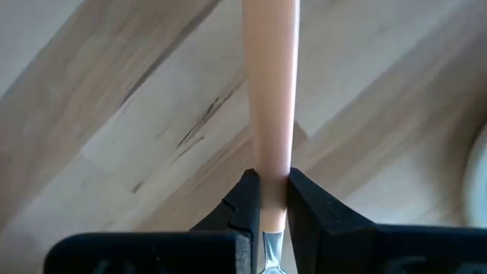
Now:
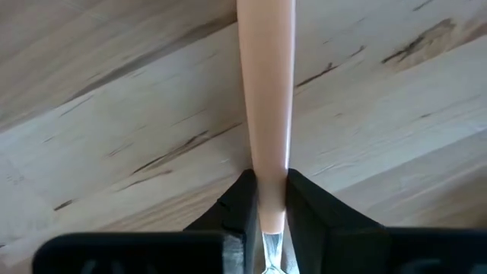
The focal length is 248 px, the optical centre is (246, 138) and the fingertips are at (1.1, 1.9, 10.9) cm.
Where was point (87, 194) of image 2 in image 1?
[150, 173]
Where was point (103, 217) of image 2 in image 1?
[166, 189]
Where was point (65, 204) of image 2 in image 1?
[139, 185]
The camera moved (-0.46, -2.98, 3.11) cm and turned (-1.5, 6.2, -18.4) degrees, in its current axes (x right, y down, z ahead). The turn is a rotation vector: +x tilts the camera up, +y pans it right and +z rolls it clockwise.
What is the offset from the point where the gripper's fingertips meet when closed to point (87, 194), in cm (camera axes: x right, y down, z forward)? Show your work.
Match in image 1: (150, 173)
Lens distortion: small
Without the rotation = (150, 173) rotated by (1.5, -6.2, 18.4) degrees = (113, 130)
Parallax in y = 130 − 194 = -64 px
Pixels from centre = 130 − 138 = -8 px
Depth = (focal length × move down − pixels from centre × move ahead) ÷ parallax = (248 × (-2.98) − (-8) × 3.11) ÷ (-64) = (-739.04 − (-24.88)) ÷ (-64) = -714.16 ÷ (-64) = 11.2 cm
Right of the camera = (x − centre x) × depth ÷ focal length = (87 − 246) × 11.2 ÷ 248 = -7.2 cm
Down from the camera = (y − centre y) × depth ÷ focal length = (194 − 138) × 11.2 ÷ 248 = 2.5 cm
Offset = (right, down, depth) − fingertips = (-7.2, 2.5, 11.2) − (1.1, 1.9, 10.9) = (-8.3, 0.6, 0.3) cm
Between the fingers? no
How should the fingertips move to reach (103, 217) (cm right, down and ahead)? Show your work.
Match in image 1: (166, 189)
Lens distortion: small
Without the rotation = (166, 189) rotated by (1.5, -6.2, 18.4) degrees = (124, 151)
Parallax in y = 151 − 217 = -66 px
Pixels from centre = 151 − 138 = 13 px
Depth = (focal length × move down − pixels from centre × move ahead) ÷ parallax = (248 × (-2.98) − 13 × 3.11) ÷ (-66) = (-739.04 − 40.43) ÷ (-66) = -779.47 ÷ (-66) = 11.8 cm
Right of the camera = (x − centre x) × depth ÷ focal length = (103 − 246) × 11.8 ÷ 248 = -6.8 cm
Down from the camera = (y − centre y) × depth ÷ focal length = (217 − 138) × 11.8 ÷ 248 = 3.8 cm
Offset = (right, down, depth) − fingertips = (-6.8, 3.8, 11.8) − (1.1, 1.9, 10.9) = (-7.9, 1.9, 0.9) cm
Between the fingers? no
